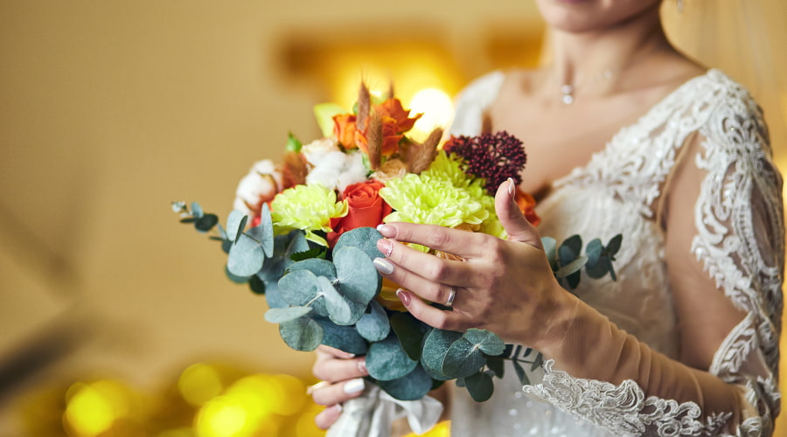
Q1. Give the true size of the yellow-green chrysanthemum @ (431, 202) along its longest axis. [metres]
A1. Maybe 0.087 m.

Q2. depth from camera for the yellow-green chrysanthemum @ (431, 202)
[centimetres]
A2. That's 73.2 cm.

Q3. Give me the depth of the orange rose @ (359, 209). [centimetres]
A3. That's 74.9 cm.

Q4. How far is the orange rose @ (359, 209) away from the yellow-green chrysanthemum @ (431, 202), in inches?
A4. Best guess: 2.4 in.

